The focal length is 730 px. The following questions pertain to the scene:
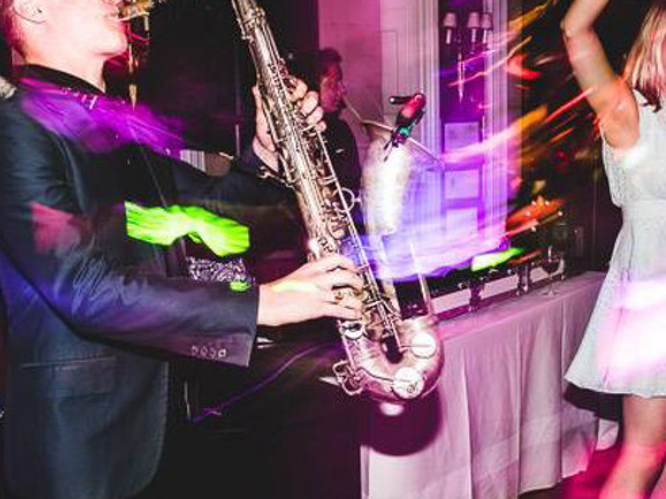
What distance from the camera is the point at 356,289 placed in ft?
5.77

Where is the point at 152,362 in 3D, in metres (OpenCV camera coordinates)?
(-0.41, 0.26, 1.64)

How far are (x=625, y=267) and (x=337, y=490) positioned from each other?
1.31 meters

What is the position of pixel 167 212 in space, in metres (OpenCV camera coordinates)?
(-0.40, -0.09, 1.74)

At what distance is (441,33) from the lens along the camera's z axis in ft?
17.4

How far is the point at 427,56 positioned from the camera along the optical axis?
5.17 metres

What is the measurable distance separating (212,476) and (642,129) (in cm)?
186

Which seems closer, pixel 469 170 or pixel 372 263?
pixel 372 263

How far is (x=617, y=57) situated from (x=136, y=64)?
5231 mm

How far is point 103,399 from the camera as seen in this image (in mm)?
1564

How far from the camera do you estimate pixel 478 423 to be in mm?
3157

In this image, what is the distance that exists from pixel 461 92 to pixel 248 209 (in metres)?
3.79

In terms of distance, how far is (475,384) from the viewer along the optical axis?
3113mm

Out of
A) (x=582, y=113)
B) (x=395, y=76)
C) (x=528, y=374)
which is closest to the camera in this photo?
(x=528, y=374)

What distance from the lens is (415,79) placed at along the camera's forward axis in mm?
5188

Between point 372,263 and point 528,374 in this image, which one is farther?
point 528,374

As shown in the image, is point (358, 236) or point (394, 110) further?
point (394, 110)

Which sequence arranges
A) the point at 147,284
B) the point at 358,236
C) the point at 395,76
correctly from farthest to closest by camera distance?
the point at 395,76, the point at 358,236, the point at 147,284

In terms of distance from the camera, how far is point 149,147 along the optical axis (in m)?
1.85

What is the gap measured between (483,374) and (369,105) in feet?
8.34

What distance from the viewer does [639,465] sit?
2653mm

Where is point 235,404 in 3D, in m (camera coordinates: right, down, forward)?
(-0.32, 0.50, 2.38)

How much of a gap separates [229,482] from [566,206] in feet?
10.1
